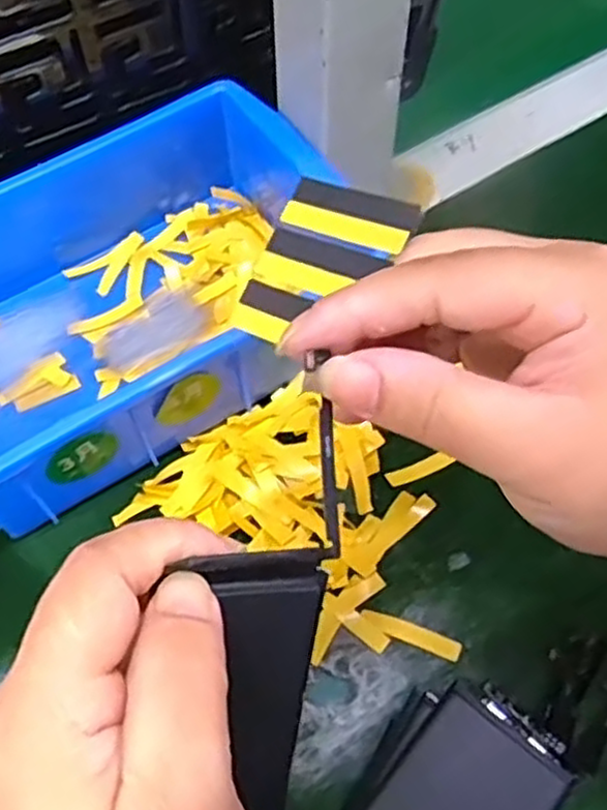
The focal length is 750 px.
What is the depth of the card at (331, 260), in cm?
20.7
